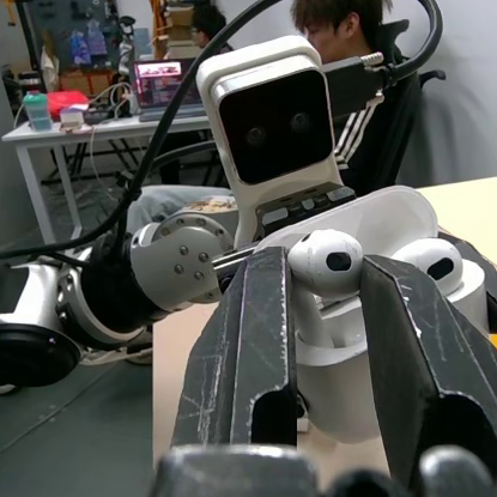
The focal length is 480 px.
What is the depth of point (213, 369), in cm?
6.3
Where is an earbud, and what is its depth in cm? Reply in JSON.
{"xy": [431, 254], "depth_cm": 11.6}
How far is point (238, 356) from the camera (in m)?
0.063
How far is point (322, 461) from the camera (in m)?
0.309
